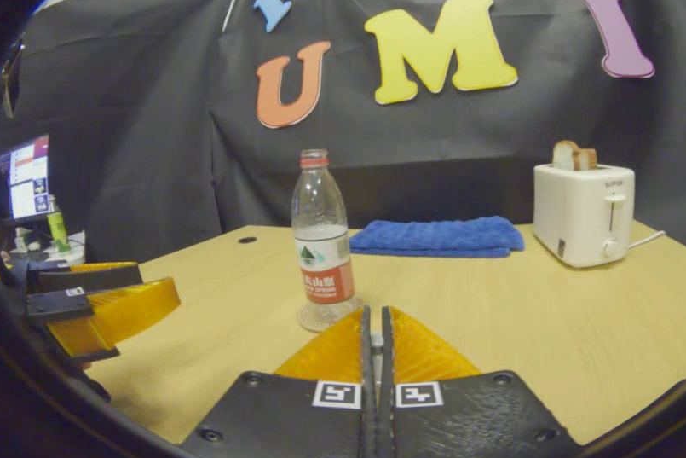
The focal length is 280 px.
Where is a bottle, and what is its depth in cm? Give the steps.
Location: (318, 215)
Edge pixels: (295, 241), (348, 237)
Apparent size = sqrt((348 - 295)**2 + (241 - 237)**2) = 53 px
True size ~ 6.0 cm
Depth = focal length * true size / apparent size = 280 * 6.0 / 53 = 31.7 cm
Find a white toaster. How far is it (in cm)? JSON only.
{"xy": [583, 211], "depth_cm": 33.9}
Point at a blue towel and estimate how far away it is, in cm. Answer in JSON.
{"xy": [484, 236], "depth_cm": 54.8}
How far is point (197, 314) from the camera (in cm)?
34.1
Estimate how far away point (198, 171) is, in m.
0.864
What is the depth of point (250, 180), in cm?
96.6
